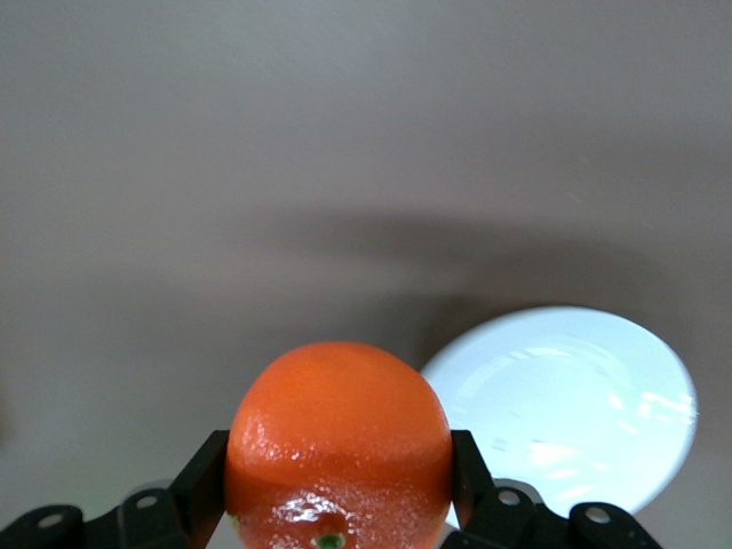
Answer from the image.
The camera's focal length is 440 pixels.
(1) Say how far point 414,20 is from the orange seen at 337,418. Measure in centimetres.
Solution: 25.2 centimetres.
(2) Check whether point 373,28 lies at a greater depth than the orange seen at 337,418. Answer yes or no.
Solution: Yes.
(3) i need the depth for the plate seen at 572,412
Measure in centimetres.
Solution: 36.3 centimetres.
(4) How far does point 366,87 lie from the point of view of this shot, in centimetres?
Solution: 28.7 centimetres.
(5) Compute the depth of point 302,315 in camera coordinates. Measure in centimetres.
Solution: 34.4 centimetres.
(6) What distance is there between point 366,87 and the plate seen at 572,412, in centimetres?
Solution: 29.9 centimetres.
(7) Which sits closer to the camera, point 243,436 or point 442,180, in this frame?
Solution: Point 243,436.
